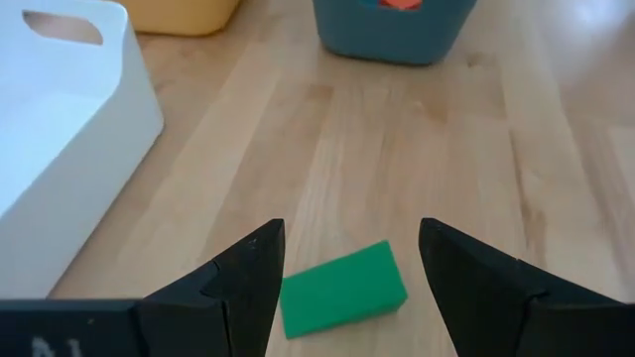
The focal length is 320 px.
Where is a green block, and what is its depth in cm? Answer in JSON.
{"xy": [347, 291], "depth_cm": 15.8}
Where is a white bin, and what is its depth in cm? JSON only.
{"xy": [93, 113], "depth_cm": 17.0}
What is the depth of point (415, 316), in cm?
16.5
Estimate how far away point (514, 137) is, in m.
0.239
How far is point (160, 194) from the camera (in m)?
0.208
